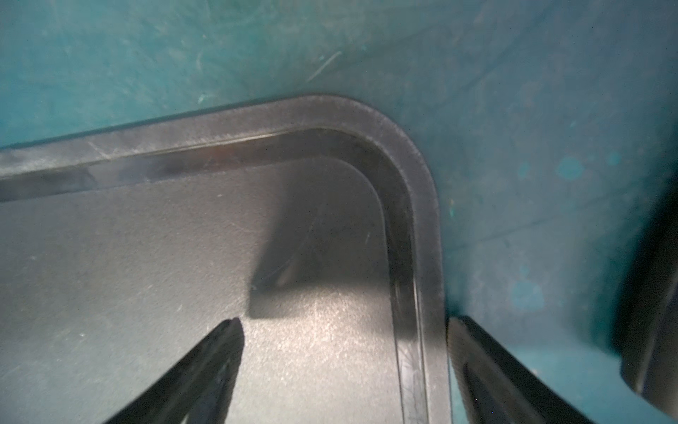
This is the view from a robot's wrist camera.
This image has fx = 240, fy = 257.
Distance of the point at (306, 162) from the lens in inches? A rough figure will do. About 4 in from the camera.
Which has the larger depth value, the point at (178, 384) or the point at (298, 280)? My answer is the point at (298, 280).
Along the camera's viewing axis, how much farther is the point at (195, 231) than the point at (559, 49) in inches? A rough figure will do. 1 in more distance.
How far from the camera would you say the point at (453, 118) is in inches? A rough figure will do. I'd say 3 in.
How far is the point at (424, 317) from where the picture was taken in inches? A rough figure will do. It's about 4 in away.
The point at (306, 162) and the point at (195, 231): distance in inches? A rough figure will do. Estimated: 2 in.
